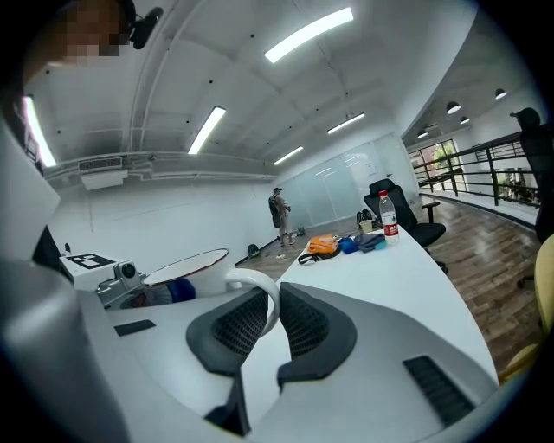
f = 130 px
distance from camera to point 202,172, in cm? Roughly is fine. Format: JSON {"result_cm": 319}
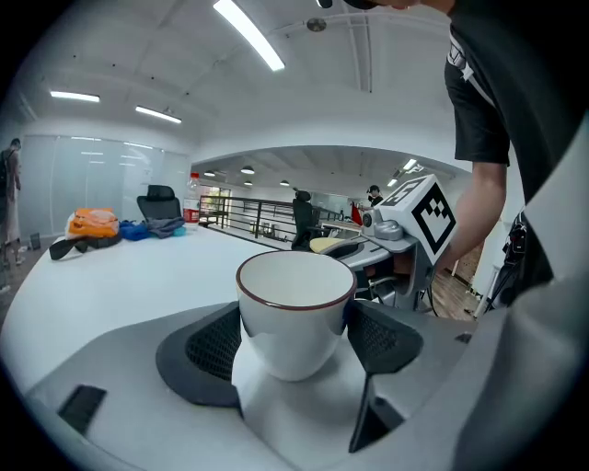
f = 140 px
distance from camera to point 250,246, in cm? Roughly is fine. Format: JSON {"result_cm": 45}
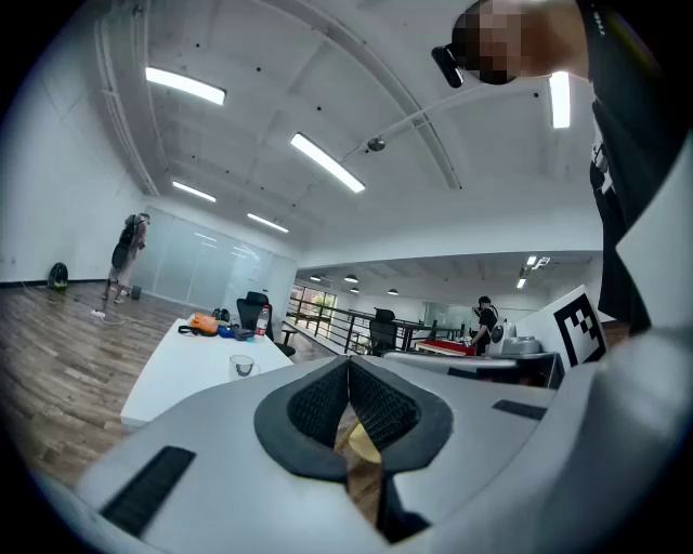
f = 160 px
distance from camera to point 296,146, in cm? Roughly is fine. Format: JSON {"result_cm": 172}
